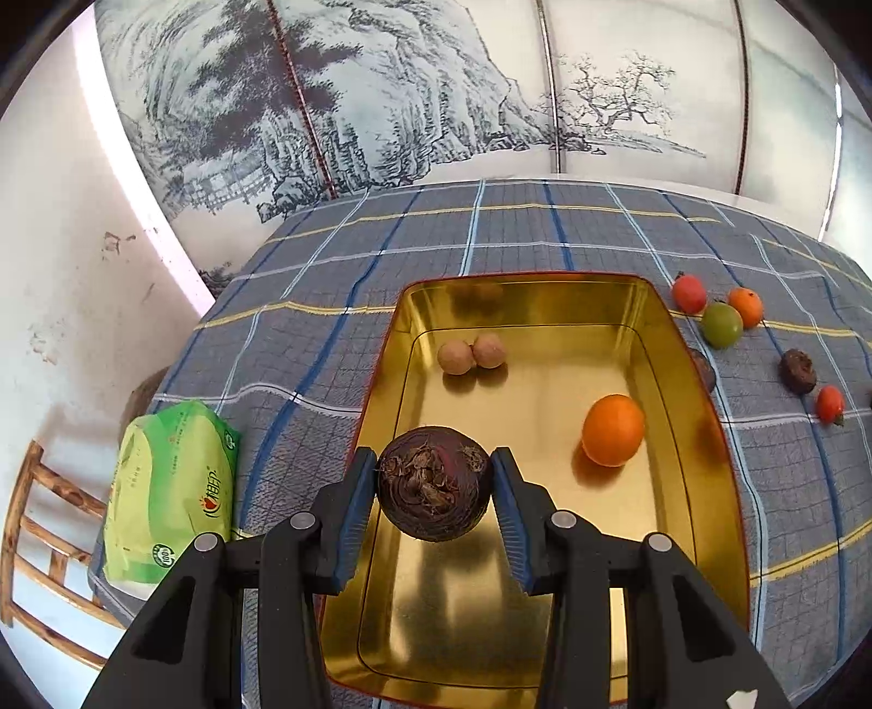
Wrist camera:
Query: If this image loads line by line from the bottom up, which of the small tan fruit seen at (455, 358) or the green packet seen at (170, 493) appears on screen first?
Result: the green packet
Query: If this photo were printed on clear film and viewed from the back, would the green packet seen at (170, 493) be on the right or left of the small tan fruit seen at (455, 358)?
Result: right
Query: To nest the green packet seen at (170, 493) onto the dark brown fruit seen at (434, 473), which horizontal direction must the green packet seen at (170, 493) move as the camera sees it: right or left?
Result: right
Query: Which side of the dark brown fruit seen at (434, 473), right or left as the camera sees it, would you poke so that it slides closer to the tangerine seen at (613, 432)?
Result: left
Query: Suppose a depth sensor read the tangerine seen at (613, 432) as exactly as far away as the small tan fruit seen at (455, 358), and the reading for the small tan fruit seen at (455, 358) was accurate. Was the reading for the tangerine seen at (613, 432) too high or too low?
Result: too high
